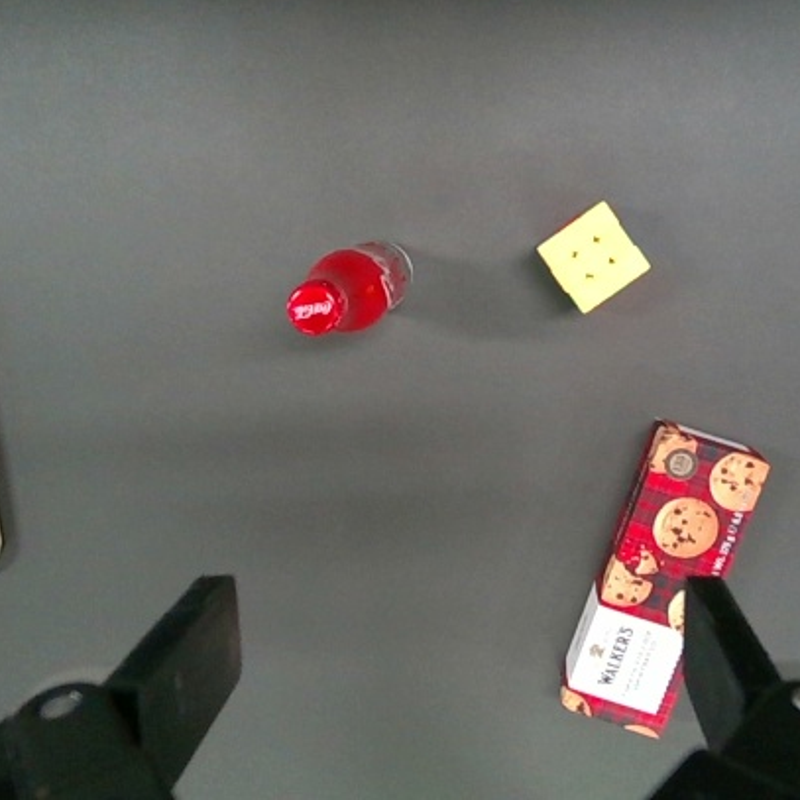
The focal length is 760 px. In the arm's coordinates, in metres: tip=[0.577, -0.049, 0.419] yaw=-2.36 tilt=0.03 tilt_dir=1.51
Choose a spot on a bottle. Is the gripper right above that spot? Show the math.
Bottle: at (354, 284)
Going straight down, the gripper lands at: (503, 315)
Gap right in the image ≈ -0.079 m
Gap up in the image ≈ 0.039 m
Image right, in the arm's axes = (cos(yaw), sin(yaw)) = (cos(-2.36), sin(-2.36)) = (-0.710, -0.704)
Image up, in the arm's axes = (-sin(yaw), cos(yaw)) = (0.704, -0.710)
Move = gap right * image right + gap up * image up = -0.079 * (-0.710, -0.704) + 0.039 * (0.704, -0.710) = (0.084, 0.028) m
Goal = tip + move = (0.577, -0.049) + (0.084, 0.028) = (0.661, -0.021) m
Distance to move = sqrt(0.084^2 + 0.028^2) = 0.089 m
Lined up (within 0.02 m)? 0.089 >= 0.02, so no
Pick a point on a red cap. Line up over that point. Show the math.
Red cap: at (315, 307)
Going straight down, the gripper lands at: (503, 315)
Gap right in the image ≈ -0.093 m
Gap up in the image ≈ 0.030 m
Image right, in the arm's axes = (cos(yaw), sin(yaw)) = (cos(-2.36), sin(-2.36)) = (-0.710, -0.704)
Image up, in the arm's axes = (-sin(yaw), cos(yaw)) = (0.704, -0.710)
Move = gap right * image right + gap up * image up = -0.093 * (-0.710, -0.704) + 0.030 * (0.704, -0.710) = (0.087, 0.044) m
Goal = tip + move = (0.577, -0.049) + (0.087, 0.044) = (0.664, -0.005) m
Distance to move = sqrt(0.087^2 + 0.044^2) = 0.097 m
Lined up before the move (within 0.02 m)? 0.097 >= 0.02, so no
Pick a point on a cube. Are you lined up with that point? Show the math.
Cube: at (594, 260)
Going straight down, the gripper lands at: (503, 315)
Gap right in the image ≈ 0.064 m
Gap up in the image ≈ 0.045 m
Image right, in the arm's axes = (cos(yaw), sin(yaw)) = (cos(-2.36), sin(-2.36)) = (-0.710, -0.704)
Image up, in the arm's axes = (-sin(yaw), cos(yaw)) = (0.704, -0.710)
Move = gap right * image right + gap up * image up = 0.064 * (-0.710, -0.704) + 0.045 * (0.704, -0.710) = (-0.014, -0.077) m
Goal = tip + move = (0.577, -0.049) + (-0.014, -0.077) = (0.563, -0.126) m
Distance to move = sqrt((-0.014)^2 + (-0.077)^2) = 0.078 m
Lined up (within 0.02 m)? 0.078 >= 0.02, so no
